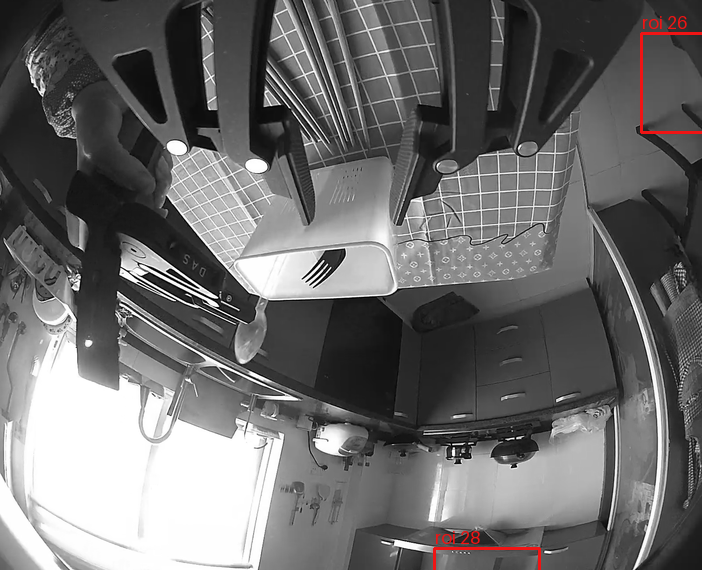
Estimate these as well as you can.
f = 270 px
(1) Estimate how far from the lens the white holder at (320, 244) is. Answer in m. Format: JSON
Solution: {"answer_m": 0.20}
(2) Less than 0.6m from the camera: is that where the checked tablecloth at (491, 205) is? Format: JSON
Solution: {"answer": true}
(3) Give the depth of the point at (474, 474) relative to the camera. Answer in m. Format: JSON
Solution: {"answer_m": 1.48}
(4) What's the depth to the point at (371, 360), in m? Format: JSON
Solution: {"answer_m": 1.41}
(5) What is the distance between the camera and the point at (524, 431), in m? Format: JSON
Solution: {"answer_m": 1.25}
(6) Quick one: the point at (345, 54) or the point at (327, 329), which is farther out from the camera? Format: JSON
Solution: {"answer": "point at (327, 329)"}
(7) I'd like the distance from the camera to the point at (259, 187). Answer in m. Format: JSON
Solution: {"answer_m": 0.35}
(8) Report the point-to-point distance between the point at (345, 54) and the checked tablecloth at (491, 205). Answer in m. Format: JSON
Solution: {"answer_m": 0.26}
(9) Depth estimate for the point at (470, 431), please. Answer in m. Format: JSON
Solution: {"answer_m": 1.33}
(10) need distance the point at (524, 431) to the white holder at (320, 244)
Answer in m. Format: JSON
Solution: {"answer_m": 1.80}
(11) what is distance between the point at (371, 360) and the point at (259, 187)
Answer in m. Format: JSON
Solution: {"answer_m": 1.21}
